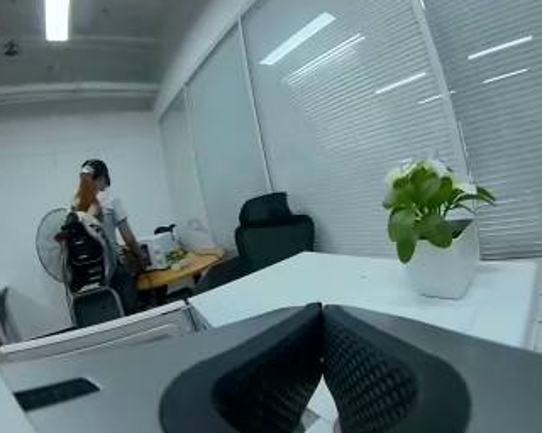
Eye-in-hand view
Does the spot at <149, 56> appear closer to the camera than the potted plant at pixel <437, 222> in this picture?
no
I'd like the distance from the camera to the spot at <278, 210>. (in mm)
The depth is 1432 millimetres.
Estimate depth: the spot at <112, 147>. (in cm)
I'd say 333.8 centimetres.
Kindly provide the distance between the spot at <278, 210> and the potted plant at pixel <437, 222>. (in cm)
Straight line: 124.7 centimetres.
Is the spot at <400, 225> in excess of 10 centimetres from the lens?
yes
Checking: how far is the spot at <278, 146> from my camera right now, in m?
1.518 metres, roughly.
